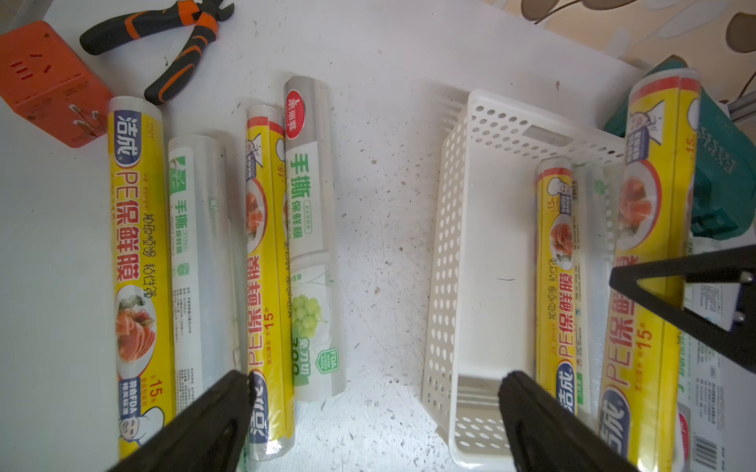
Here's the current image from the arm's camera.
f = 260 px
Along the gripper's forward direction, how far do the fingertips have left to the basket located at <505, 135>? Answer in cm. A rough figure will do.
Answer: 29
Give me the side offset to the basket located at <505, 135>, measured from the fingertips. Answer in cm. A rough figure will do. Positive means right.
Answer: 16
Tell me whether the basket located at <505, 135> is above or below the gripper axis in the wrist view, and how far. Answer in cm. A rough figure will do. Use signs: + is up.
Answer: 4
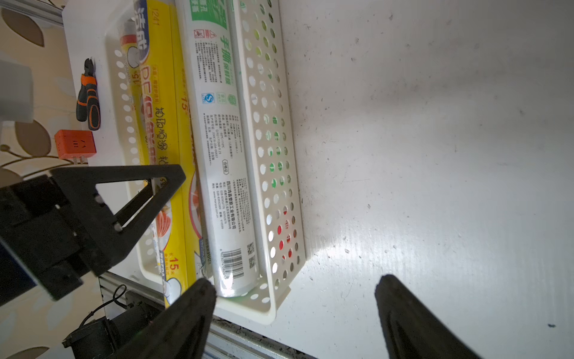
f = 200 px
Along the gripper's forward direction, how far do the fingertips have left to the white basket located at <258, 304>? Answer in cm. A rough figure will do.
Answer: 6
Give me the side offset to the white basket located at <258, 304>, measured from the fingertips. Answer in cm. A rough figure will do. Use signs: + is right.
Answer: -3
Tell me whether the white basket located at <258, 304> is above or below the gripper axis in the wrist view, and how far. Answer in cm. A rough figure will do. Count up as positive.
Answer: -10
